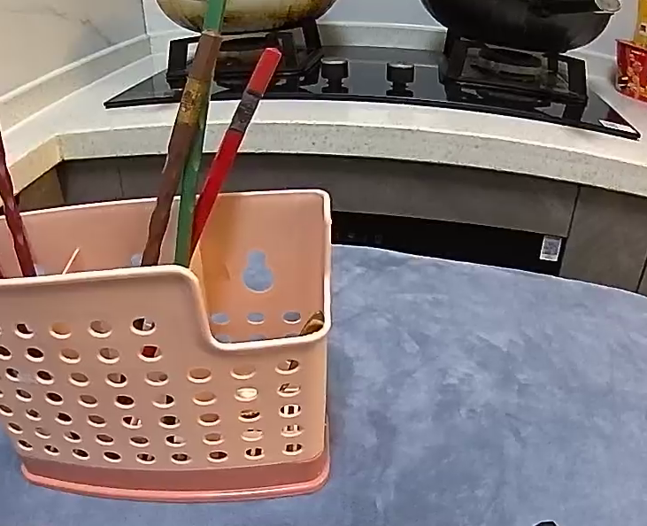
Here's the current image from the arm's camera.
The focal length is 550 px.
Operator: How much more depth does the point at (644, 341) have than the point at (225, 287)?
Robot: Close to 115 millimetres.
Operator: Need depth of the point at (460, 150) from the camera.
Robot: Looks like 618 millimetres.
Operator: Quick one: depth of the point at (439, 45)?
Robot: Maybe 1073 millimetres.
